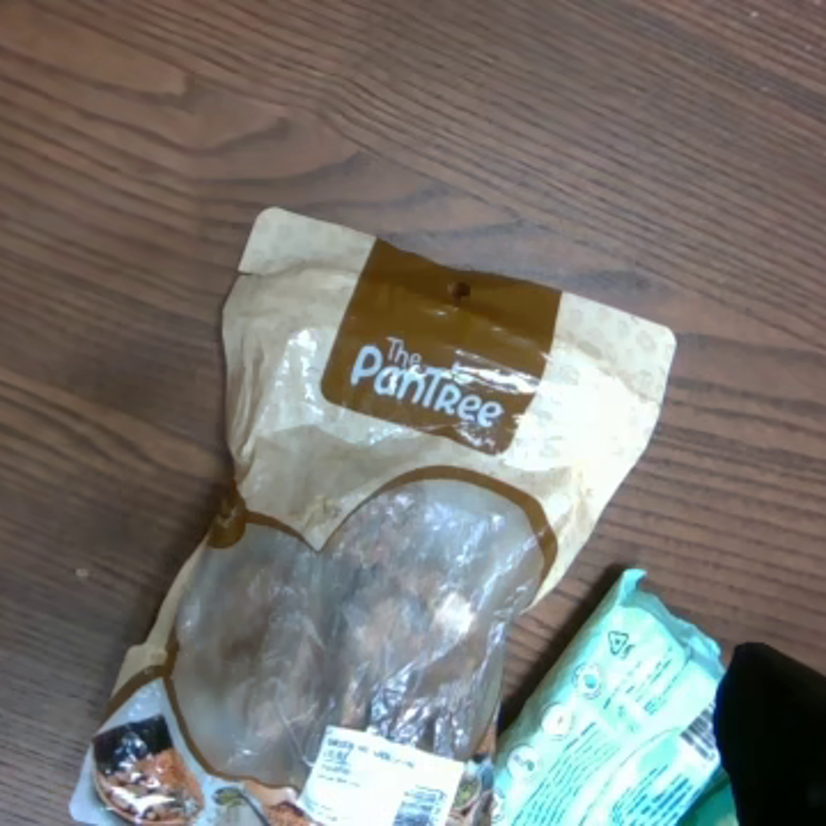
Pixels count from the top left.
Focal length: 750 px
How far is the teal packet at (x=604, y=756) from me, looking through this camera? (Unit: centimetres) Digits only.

27.0

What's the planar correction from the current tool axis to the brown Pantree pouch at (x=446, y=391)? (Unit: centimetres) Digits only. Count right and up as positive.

3.5, -3.1

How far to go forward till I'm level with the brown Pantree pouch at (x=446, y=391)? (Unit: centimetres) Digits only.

15.8

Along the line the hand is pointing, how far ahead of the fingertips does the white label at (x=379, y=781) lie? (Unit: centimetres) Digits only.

9.8

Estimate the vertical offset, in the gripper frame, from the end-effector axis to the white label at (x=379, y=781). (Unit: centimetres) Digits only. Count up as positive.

-14.7

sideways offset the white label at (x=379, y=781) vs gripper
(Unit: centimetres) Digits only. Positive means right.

1.2

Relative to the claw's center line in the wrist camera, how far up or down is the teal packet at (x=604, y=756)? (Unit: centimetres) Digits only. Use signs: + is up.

-15.8

